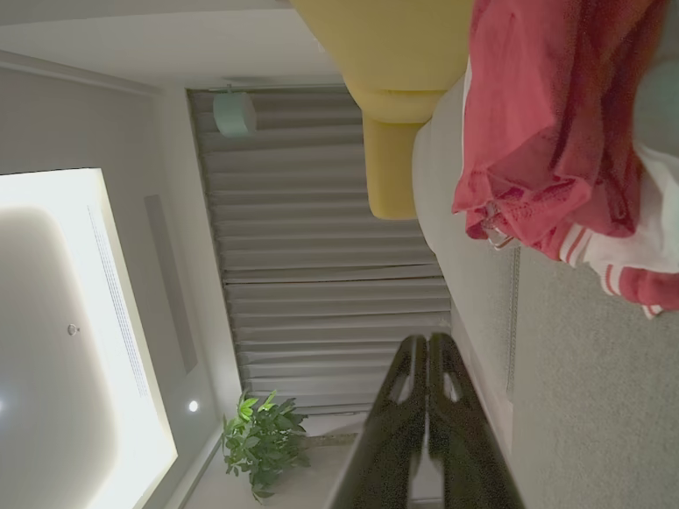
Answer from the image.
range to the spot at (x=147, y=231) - 3.51 meters
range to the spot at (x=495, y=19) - 0.20 meters
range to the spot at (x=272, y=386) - 4.18 meters
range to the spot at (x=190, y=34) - 2.06 meters
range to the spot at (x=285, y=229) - 3.82 meters
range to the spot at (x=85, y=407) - 2.78 meters
